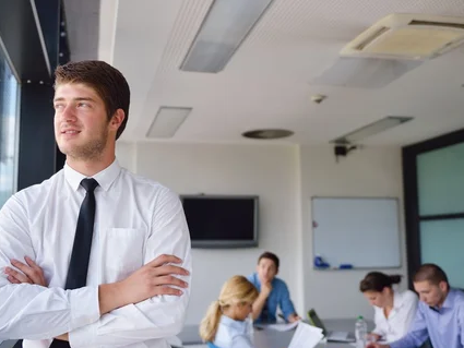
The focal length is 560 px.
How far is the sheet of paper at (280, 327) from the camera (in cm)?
489.8
